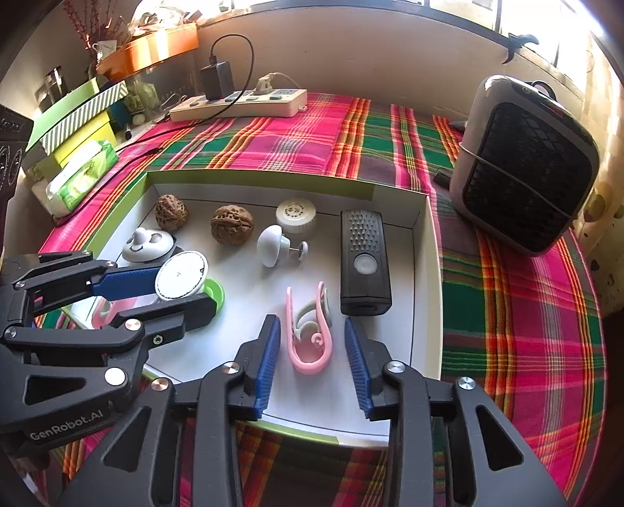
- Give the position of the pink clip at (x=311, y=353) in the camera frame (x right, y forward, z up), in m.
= (0.001, 0.113, -0.045)
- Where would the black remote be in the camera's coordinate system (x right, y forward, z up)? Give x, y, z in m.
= (0.029, 0.123, -0.007)
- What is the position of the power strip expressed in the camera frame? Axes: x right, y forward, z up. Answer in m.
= (-0.038, 0.283, 0.223)
